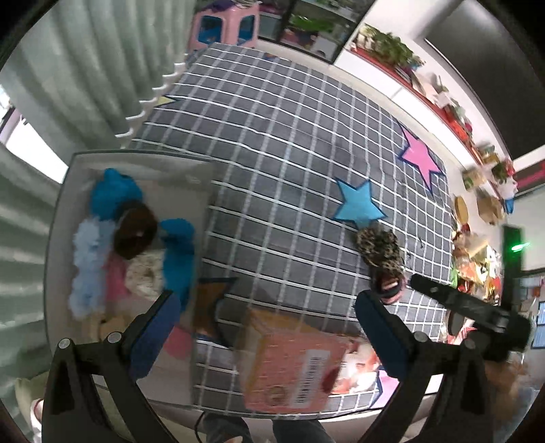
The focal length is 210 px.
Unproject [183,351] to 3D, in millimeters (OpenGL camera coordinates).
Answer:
(-114, -163, -237)

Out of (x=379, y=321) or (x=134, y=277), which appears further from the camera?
(x=134, y=277)

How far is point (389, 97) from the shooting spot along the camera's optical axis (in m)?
1.240

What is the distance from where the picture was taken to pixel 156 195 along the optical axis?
27.2 cm

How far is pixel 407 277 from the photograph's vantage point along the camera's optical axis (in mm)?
361

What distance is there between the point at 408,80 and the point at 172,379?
2053 millimetres

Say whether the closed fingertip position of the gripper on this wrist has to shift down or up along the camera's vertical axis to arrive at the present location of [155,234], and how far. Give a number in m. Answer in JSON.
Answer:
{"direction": "up", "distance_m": 0.032}

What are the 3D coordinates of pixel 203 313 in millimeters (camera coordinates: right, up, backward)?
(-89, -113, -266)

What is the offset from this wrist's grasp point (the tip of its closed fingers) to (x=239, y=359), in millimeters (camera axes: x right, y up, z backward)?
(-33, -115, -81)

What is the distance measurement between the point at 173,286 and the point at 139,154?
0.511ft

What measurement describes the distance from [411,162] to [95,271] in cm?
67.7

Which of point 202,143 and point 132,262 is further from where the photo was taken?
point 202,143

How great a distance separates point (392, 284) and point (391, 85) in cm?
165.8

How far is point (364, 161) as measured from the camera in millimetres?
378

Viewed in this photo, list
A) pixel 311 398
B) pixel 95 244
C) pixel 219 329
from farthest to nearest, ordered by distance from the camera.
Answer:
pixel 219 329
pixel 95 244
pixel 311 398

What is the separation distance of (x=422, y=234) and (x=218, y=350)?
483mm

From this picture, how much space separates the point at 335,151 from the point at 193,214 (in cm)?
28.1

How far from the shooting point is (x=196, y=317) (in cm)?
26.1

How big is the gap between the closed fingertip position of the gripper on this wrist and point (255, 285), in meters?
0.167

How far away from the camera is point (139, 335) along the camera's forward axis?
0.211 feet

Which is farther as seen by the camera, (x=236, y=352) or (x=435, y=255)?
(x=435, y=255)

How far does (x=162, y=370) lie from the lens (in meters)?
0.225

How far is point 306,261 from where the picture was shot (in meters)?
0.316

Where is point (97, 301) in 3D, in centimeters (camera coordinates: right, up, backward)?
(-21.3, -8.7, -18.8)

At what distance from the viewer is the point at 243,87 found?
347 millimetres

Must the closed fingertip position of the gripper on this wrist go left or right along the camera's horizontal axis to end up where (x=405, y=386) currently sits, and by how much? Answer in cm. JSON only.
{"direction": "right", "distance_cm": 4.5}

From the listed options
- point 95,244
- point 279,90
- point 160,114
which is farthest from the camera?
point 279,90
